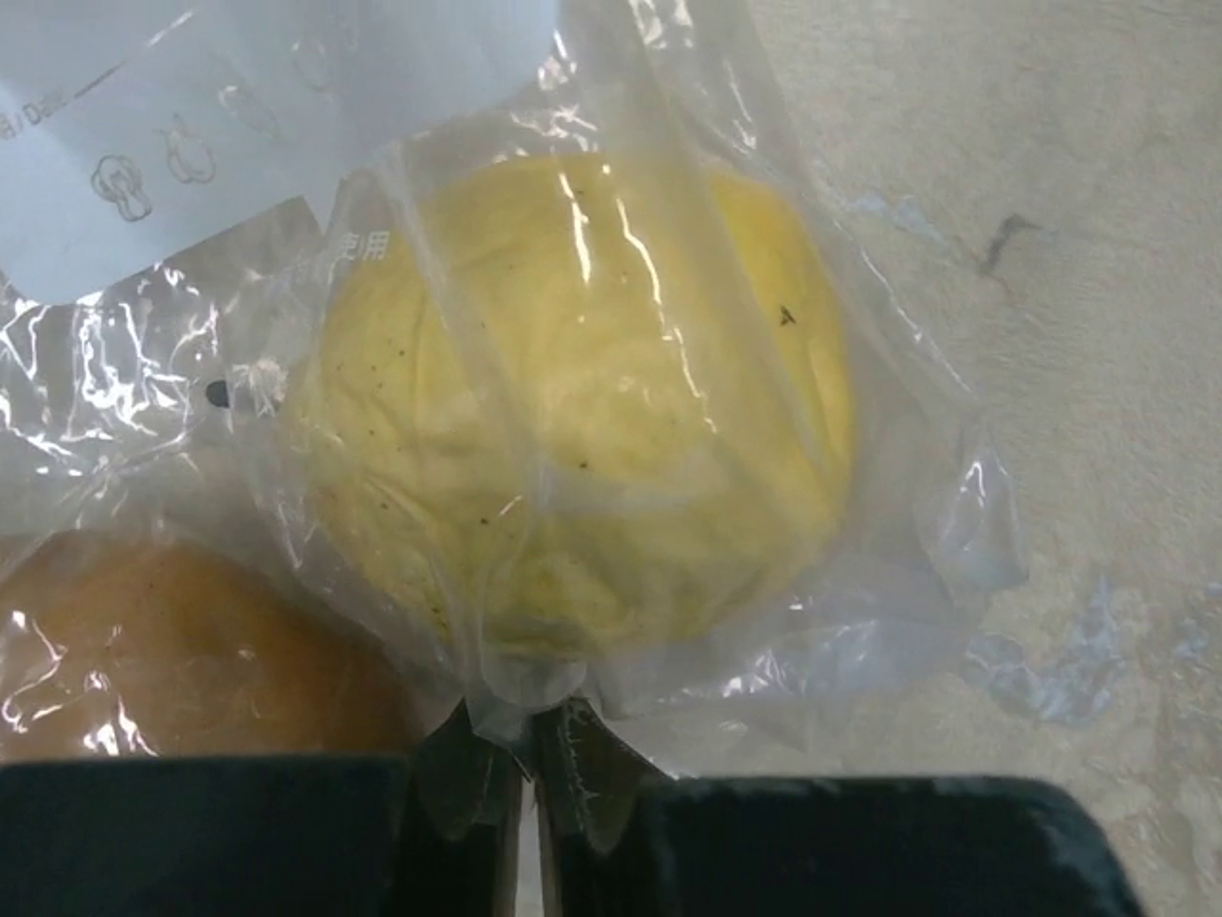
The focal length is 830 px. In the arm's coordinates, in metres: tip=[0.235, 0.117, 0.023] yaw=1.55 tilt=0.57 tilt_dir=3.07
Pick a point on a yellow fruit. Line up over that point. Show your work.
Yellow fruit: pixel (575, 447)
Going straight down, the gripper lands at: (525, 636)
Gap right in the image: about 0.005 m
Gap up in the image: about 0.045 m
Image right, in the arm's axes = (cos(yaw), sin(yaw)) = (cos(1.55), sin(1.55)) = (0.021, 1.000)
Image up, in the arm's axes = (-sin(yaw), cos(yaw)) = (-1.000, 0.021)
Move = gap right * image right + gap up * image up = 0.005 * (0.021, 1.000) + 0.045 * (-1.000, 0.021) = (-0.045, 0.006) m
Goal = tip + move = (0.235, 0.117) + (-0.045, 0.006) = (0.190, 0.123) m
Length of the move = sqrt((-0.045)^2 + 0.006^2) = 0.045 m
Lined up to begin with (within 0.02 m)? 0.045 >= 0.02, so no
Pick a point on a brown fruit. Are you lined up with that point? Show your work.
Brown fruit: pixel (79, 644)
Going straight down, the gripper lands at: (525, 636)
Gap right in the image: about -0.060 m
Gap up in the image: about 0.019 m
Image right, in the arm's axes = (cos(yaw), sin(yaw)) = (cos(1.55), sin(1.55)) = (0.021, 1.000)
Image up, in the arm's axes = (-sin(yaw), cos(yaw)) = (-1.000, 0.021)
Move = gap right * image right + gap up * image up = -0.060 * (0.021, 1.000) + 0.019 * (-1.000, 0.021) = (-0.020, -0.060) m
Goal = tip + move = (0.235, 0.117) + (-0.020, -0.060) = (0.215, 0.057) m
Length of the move = sqrt((-0.020)^2 + (-0.060)^2) = 0.063 m
Lined up (within 0.02 m)? 0.063 >= 0.02, so no
